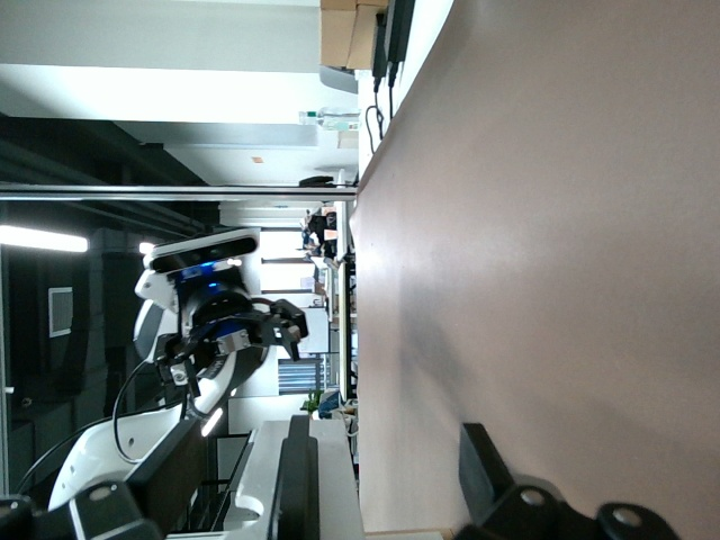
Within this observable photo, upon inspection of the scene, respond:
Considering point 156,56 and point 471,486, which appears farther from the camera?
point 156,56

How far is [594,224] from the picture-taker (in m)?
0.20

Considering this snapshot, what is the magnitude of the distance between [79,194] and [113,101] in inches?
76.95

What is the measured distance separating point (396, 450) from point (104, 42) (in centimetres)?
275.3

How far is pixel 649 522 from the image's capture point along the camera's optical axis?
0.09 m

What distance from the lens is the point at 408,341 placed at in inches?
25.01

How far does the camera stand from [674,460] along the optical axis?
0.517 feet

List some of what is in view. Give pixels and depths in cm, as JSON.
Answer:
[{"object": "handle", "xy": [298, 485], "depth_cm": 19.6}]

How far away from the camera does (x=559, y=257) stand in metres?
0.23

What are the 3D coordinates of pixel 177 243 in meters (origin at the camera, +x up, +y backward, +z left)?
(0.033, -0.514, 0.220)

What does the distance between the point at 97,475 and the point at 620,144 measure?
81.5 centimetres

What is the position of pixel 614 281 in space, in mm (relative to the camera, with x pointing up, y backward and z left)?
(-4, -189, -110)

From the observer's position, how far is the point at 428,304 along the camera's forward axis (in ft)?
1.74

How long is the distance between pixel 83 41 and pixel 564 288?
3.03 meters

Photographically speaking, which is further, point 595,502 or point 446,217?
point 446,217

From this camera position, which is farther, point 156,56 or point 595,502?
point 156,56

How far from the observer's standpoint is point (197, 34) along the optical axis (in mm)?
2454

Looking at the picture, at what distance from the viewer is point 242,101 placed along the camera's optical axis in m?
2.87
